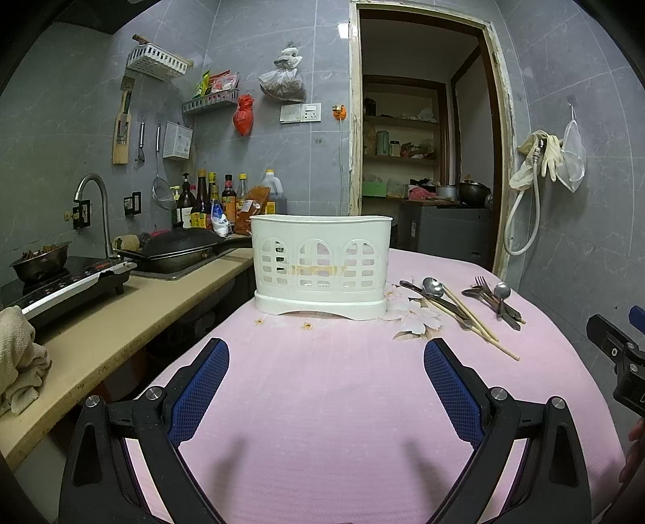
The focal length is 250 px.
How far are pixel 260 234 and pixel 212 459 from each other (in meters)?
0.261

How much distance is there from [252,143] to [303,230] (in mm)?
868

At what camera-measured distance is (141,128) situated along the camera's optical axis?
62.2 cm

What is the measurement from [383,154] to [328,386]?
222.0 cm

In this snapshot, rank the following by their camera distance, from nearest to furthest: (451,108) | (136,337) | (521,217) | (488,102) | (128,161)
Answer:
(136,337), (128,161), (521,217), (488,102), (451,108)

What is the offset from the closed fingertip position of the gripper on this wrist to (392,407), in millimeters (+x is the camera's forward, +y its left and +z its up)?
(41, -55, -73)

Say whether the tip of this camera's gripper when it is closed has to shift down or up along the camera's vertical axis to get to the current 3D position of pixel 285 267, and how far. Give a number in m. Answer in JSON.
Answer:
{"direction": "up", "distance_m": 0.042}

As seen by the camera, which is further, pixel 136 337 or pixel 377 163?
pixel 377 163

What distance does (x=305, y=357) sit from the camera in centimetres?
23.8

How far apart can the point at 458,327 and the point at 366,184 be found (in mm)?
1923

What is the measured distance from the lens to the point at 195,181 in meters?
1.005

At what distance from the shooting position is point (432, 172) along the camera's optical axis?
204.1cm

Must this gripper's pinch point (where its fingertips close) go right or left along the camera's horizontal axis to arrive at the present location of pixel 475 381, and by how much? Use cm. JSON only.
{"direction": "right", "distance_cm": 5.4}

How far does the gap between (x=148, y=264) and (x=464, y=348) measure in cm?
66.8

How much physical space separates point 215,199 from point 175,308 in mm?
698

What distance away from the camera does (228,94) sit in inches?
30.81

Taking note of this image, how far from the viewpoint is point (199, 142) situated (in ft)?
3.143

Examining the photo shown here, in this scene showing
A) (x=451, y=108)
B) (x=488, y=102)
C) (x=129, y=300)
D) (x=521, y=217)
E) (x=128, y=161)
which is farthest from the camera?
(x=451, y=108)

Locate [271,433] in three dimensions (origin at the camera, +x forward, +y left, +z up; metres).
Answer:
(0.145, 0.037, -0.114)

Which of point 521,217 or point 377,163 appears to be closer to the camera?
point 521,217

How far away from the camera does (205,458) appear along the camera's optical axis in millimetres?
114

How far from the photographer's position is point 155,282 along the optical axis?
16.33 inches

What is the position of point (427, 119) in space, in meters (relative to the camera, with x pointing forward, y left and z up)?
(1.816, -0.956, 1.403)

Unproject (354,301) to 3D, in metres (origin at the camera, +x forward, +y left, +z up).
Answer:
(0.319, -0.040, -0.038)

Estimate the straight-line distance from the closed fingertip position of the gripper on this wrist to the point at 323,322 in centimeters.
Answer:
18.1

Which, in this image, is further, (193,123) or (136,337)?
(193,123)

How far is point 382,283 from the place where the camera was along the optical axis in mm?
323
